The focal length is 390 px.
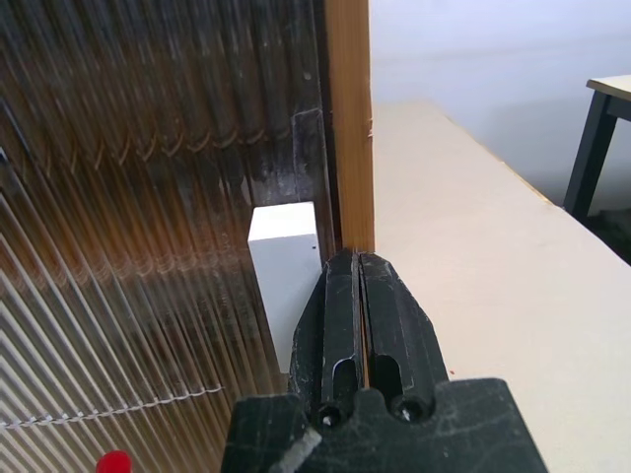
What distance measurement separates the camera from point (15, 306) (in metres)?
0.13

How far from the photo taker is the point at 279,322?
110 millimetres

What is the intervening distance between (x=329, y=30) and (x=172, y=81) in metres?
0.04

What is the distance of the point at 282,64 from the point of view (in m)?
0.09

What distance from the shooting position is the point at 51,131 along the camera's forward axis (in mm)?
98

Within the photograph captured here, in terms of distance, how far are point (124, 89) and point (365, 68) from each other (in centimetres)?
5.9

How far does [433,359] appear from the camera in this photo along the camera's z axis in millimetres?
70

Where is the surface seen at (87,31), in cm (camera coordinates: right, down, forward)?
(-5.1, -4.6, 8.5)

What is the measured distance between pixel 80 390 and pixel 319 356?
5.23 inches

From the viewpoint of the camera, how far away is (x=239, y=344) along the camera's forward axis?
0.471ft

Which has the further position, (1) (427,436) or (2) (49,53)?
(2) (49,53)

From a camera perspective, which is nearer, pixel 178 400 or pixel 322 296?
pixel 322 296

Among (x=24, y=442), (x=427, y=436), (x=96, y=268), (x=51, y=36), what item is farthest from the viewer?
(x=24, y=442)

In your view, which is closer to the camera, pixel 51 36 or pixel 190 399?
pixel 51 36

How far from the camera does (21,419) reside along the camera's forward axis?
160 mm

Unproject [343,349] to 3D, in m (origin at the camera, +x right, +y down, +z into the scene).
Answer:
(0.006, 0.021, 0.072)

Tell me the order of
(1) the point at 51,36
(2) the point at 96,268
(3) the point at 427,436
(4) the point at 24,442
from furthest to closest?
(4) the point at 24,442
(2) the point at 96,268
(1) the point at 51,36
(3) the point at 427,436

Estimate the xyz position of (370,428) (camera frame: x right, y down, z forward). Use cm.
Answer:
(0.9, 3.0, 5.9)

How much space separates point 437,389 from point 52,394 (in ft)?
0.53

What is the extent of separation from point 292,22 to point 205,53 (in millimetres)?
21

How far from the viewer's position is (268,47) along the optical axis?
89mm

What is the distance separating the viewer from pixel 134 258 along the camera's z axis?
0.398 ft

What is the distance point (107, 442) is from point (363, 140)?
174 mm
